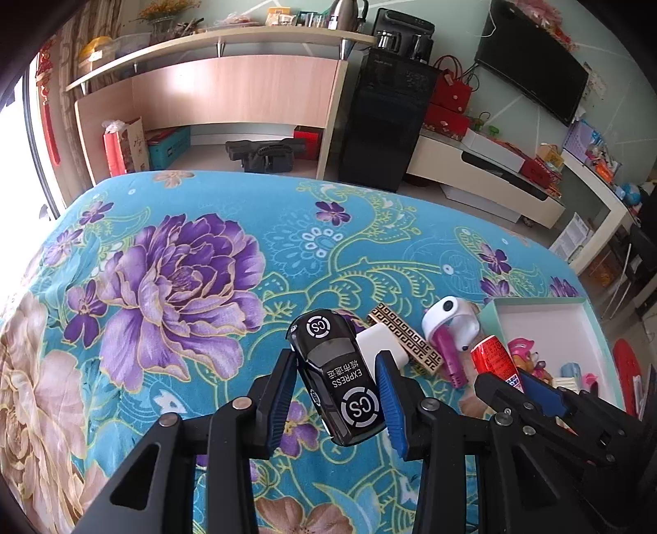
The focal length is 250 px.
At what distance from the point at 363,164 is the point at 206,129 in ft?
3.462

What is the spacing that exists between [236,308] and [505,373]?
21.9 centimetres

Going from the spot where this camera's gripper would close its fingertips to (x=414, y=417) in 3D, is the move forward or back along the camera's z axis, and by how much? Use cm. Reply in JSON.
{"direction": "back", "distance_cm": 5.6}

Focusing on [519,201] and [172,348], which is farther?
[519,201]

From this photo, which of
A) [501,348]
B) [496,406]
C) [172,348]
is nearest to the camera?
[496,406]

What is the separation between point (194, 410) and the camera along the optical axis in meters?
0.150

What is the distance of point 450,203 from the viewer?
4.387 ft

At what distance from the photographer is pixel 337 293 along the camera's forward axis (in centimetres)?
24.0

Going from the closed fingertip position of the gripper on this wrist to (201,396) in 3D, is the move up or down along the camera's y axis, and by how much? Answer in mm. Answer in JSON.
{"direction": "down", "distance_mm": 45}

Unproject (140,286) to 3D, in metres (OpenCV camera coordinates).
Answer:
(-0.193, -0.003, 0.198)

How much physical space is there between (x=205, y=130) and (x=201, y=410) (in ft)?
5.628

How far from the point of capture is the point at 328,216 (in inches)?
11.77

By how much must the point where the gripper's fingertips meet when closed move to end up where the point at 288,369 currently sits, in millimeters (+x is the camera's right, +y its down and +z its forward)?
(-19, 0, -25)

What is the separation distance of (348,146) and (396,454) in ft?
3.998

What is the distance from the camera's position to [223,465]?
0.050m

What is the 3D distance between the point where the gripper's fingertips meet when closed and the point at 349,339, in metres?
0.018

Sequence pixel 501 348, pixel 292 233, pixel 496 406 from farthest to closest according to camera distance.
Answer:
1. pixel 292 233
2. pixel 501 348
3. pixel 496 406

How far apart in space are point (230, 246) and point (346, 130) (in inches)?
41.38

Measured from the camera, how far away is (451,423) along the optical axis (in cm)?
6.7

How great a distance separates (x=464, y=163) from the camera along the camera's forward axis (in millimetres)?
1095

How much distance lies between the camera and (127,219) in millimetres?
247

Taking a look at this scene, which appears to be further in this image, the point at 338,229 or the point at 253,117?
the point at 253,117

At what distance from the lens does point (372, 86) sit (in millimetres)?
812

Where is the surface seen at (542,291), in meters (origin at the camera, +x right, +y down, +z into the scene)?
(0.340, 0.003, 0.306)

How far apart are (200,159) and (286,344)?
57.26 inches

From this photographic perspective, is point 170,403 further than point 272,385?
Yes

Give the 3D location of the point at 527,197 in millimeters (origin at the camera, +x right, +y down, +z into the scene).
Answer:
(1249, -595, 1189)
